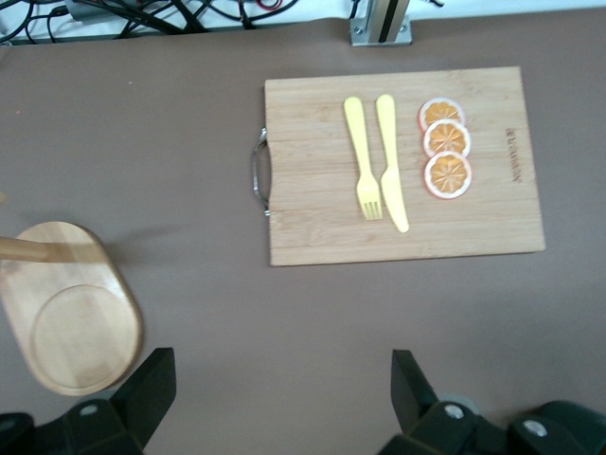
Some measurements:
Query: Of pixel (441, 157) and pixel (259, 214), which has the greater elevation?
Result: Pixel (441, 157)
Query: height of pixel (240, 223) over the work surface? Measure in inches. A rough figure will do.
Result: About 0 in
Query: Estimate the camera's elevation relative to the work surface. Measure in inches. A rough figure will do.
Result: About 18 in
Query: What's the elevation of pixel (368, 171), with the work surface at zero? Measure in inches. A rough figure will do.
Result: About 1 in
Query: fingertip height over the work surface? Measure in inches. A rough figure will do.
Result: About 11 in
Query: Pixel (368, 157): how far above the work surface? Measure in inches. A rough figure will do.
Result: About 1 in
